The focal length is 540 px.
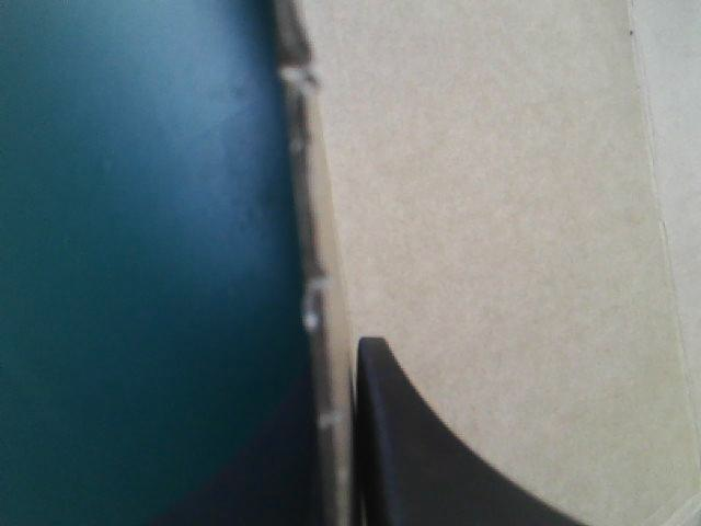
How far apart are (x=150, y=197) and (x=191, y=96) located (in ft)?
0.164

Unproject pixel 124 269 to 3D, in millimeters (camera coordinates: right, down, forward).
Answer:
(-98, 15, 241)

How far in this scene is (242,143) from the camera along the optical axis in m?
0.252

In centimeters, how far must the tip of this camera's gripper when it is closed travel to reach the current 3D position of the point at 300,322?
13.0

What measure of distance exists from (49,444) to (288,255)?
12.8cm

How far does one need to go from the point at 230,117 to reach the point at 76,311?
0.359ft

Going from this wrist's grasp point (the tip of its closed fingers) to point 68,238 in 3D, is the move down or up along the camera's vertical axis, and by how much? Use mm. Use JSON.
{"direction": "up", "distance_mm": 31}

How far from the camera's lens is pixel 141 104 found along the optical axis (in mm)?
247

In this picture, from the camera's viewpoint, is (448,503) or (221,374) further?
(221,374)

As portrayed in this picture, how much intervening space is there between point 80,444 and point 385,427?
0.203 meters

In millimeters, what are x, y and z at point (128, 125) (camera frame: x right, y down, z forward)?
(-98, -50, 246)

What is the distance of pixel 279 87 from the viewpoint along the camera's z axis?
10.09 inches

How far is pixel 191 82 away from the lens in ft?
0.823

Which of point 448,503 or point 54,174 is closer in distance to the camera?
point 448,503

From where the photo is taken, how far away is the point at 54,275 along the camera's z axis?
0.238 meters

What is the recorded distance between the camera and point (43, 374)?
0.234 metres

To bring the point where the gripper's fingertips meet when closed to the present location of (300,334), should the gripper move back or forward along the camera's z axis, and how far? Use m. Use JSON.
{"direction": "forward", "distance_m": 0.128}

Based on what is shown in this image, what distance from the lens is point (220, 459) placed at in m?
0.240

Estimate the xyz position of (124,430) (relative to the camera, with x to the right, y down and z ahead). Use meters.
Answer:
(-0.096, 0.084, 0.236)

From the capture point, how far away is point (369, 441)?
0.088 m

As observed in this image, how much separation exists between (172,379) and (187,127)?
4.47 inches

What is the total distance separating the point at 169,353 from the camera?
241mm

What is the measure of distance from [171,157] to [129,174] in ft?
0.065

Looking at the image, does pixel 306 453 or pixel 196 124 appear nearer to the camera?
pixel 306 453

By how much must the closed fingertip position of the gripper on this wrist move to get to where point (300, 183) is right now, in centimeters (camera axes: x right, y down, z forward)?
(-2.3, -5.6, 13.4)
